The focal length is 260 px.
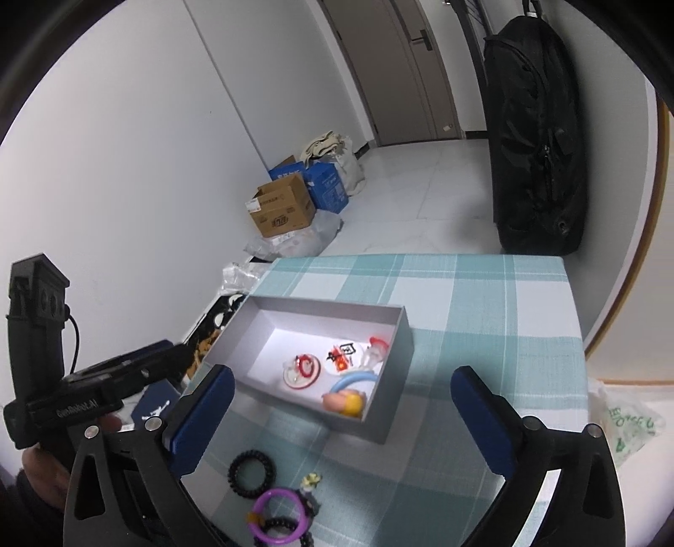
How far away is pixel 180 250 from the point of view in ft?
3.063

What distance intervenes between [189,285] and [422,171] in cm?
153.6

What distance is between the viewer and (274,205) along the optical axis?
110.4cm

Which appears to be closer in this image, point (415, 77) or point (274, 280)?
point (274, 280)

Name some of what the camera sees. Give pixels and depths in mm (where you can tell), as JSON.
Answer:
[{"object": "black bag", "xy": [535, 139], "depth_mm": 233}, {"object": "purple ring", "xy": [280, 516]}, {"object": "black coiled hair tie", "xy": [252, 466]}, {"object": "small charm", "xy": [311, 482], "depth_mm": 166}, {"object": "plastic bag", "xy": [628, 425]}, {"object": "checked tablecloth", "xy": [485, 303], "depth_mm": 241}]

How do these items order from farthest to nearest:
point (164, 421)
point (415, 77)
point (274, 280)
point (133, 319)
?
point (415, 77), point (133, 319), point (274, 280), point (164, 421)

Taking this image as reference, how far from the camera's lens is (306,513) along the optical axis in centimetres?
14.1

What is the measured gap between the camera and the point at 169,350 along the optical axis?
0.136 meters

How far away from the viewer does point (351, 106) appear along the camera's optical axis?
1.954 metres

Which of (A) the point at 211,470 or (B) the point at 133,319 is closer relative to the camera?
(A) the point at 211,470

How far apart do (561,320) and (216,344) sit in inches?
13.79

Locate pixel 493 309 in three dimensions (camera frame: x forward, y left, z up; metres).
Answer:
(0.233, -0.151, -0.018)

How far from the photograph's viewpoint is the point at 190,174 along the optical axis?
90.3cm

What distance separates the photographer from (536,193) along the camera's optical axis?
0.292 meters

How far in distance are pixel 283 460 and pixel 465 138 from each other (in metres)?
2.531

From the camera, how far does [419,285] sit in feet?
0.967

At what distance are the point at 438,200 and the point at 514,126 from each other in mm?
1035

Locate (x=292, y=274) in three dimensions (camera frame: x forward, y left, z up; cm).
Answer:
(39.8, 8.1, 2.7)
